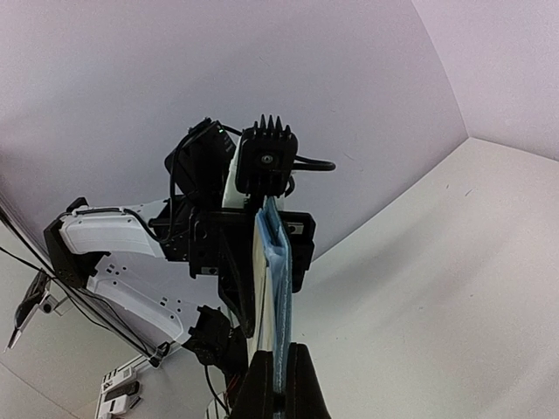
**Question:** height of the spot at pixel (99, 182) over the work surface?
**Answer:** It's 17.4 in up.

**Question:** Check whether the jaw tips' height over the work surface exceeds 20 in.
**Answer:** Nope

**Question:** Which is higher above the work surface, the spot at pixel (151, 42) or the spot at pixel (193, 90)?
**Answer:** The spot at pixel (151, 42) is higher.

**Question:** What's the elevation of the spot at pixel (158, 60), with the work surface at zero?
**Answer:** It's 21.9 in up.

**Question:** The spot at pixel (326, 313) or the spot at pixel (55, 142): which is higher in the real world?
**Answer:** It's the spot at pixel (55, 142).

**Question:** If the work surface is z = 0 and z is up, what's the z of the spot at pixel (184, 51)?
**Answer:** Its height is 21.2 in.

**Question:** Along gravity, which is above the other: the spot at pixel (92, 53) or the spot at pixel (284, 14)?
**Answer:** The spot at pixel (92, 53) is higher.

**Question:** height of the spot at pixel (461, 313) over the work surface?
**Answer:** It's 0.0 in up.

